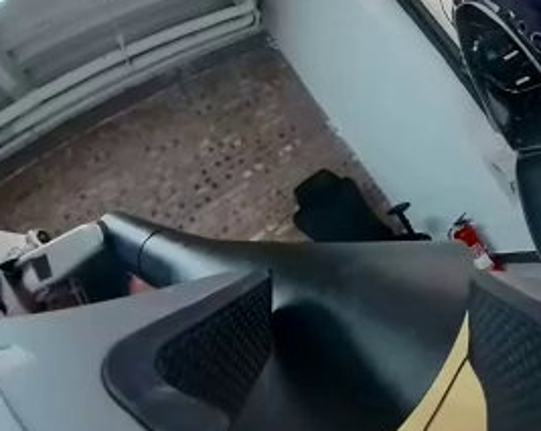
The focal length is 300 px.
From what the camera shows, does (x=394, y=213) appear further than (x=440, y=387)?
Yes

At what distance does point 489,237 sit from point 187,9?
9.224ft

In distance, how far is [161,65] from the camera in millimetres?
2170

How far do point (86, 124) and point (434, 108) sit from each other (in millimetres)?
2399

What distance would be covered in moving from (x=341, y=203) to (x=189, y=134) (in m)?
1.216

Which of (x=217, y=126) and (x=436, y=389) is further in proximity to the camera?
(x=217, y=126)

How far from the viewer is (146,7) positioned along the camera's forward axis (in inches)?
77.38

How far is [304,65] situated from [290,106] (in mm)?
350

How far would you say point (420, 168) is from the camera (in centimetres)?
176.9

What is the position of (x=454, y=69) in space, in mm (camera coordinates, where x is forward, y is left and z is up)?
(1306, -981, 766)

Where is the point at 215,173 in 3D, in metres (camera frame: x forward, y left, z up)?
(2.275, 0.399, 0.295)

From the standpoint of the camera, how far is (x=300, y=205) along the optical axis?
7.009 ft

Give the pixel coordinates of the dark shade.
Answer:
(331, 373)

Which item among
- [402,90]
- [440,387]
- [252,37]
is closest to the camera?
[440,387]

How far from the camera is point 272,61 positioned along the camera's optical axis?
2383 millimetres

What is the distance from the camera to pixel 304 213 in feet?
6.823

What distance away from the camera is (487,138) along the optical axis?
1293mm

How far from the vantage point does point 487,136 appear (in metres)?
1.302
